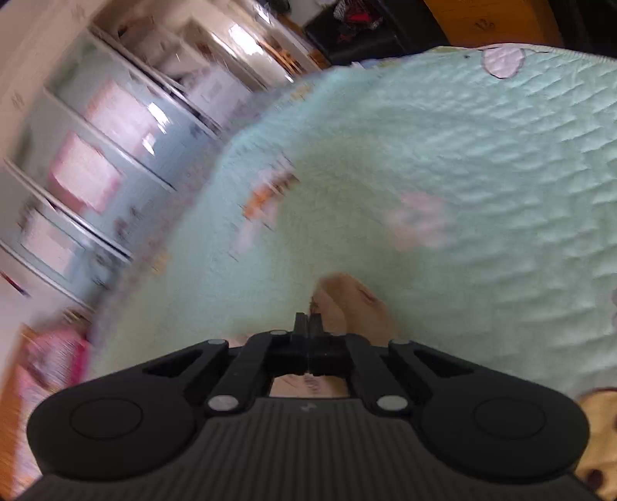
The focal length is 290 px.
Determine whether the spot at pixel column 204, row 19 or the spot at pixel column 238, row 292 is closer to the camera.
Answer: The spot at pixel column 238, row 292
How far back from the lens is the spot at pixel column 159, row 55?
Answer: 68.8 in
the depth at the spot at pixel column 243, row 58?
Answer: 99.1 in
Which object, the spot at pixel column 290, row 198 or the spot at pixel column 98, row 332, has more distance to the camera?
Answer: The spot at pixel column 98, row 332
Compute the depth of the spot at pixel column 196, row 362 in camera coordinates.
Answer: 2.9 in
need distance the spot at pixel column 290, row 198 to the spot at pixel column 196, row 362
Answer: 11.3 in
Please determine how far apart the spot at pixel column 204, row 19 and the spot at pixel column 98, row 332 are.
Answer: 113.5 in
